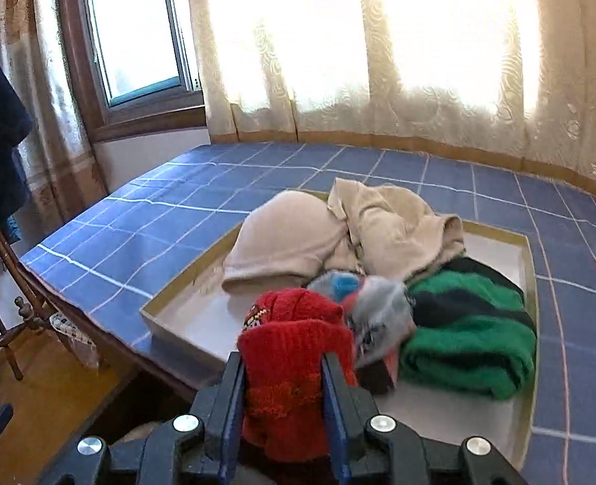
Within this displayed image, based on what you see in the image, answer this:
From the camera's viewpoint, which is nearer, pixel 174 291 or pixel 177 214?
pixel 174 291

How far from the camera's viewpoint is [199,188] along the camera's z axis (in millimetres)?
561

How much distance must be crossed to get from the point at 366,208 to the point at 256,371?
0.24 m

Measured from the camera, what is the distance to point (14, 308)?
107.7 cm

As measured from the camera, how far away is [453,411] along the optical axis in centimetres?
17.7

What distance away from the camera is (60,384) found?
1028 millimetres

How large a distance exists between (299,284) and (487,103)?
0.50 m

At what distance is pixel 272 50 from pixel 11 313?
1.56 meters

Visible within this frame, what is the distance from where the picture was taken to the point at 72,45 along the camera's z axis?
95.9cm

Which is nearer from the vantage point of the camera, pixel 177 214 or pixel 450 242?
pixel 450 242

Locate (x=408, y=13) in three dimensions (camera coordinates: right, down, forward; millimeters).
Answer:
(201, -417, 449)

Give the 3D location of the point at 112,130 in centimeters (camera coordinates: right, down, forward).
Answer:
(-73.7, -47.5, 110.2)

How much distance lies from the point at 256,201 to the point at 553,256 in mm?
422

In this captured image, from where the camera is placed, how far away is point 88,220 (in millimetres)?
535

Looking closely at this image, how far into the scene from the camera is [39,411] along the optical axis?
2.931 feet

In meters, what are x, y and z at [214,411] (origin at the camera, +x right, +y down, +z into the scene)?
(-0.022, 0.045, 0.076)

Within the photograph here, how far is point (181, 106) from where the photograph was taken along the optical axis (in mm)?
917

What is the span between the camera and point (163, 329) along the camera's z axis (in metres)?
0.24

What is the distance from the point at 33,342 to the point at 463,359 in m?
1.91

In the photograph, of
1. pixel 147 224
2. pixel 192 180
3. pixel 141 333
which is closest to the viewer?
pixel 141 333

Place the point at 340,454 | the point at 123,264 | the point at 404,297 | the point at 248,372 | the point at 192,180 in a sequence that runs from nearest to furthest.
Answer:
the point at 340,454 → the point at 248,372 → the point at 404,297 → the point at 123,264 → the point at 192,180

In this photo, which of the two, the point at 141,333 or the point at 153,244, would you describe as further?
the point at 153,244

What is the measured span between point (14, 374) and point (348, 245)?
5.547 ft
